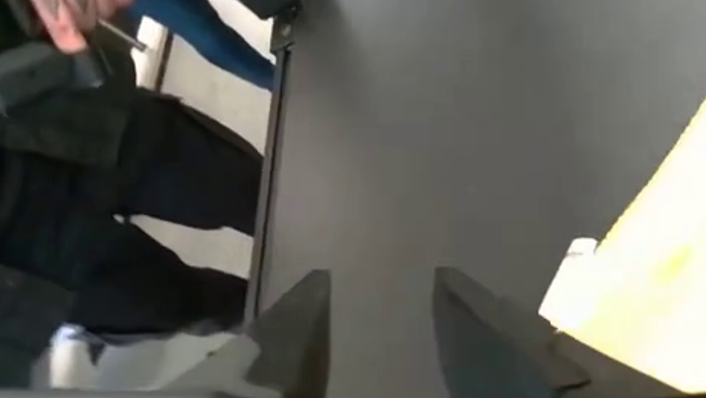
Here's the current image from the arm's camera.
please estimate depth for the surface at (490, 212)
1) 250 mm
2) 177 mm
2
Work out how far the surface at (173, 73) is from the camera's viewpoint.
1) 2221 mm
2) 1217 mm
1
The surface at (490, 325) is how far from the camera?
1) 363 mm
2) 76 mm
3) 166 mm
2
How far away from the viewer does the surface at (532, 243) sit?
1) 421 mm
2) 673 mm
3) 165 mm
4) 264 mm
3
